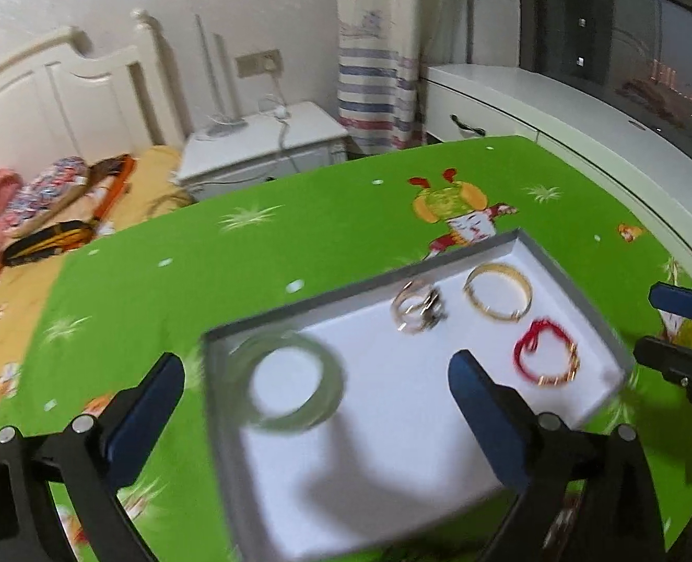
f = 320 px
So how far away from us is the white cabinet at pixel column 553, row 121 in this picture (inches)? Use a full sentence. The z-distance from the camera to the white cabinet at pixel column 553, row 121 is 16.4in.
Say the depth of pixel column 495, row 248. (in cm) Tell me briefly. The depth of pixel column 495, row 248 is 27.2cm.
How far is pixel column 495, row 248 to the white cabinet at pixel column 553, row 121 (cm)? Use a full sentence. Going straight from pixel column 495, row 248 to the white cabinet at pixel column 553, row 121 covers 35.6cm.
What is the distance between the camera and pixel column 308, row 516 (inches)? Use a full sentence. Relative to the camera, pixel column 308, row 516 sits at a depth of 6.2in.
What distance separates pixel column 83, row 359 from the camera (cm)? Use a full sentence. From the viewpoint of this photo, pixel column 83, row 359 is 23.0cm away.
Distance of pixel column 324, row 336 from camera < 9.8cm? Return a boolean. False
